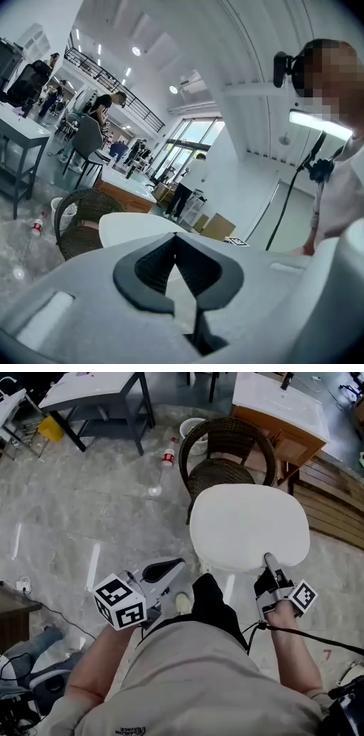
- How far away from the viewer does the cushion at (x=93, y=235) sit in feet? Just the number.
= 2.0
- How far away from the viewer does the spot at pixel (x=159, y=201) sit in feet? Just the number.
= 10.6
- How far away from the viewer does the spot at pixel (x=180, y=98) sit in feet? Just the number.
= 22.3
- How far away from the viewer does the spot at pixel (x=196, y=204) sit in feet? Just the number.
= 8.8
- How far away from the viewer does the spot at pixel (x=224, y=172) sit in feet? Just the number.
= 10.6
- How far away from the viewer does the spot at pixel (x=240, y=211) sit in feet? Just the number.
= 8.2
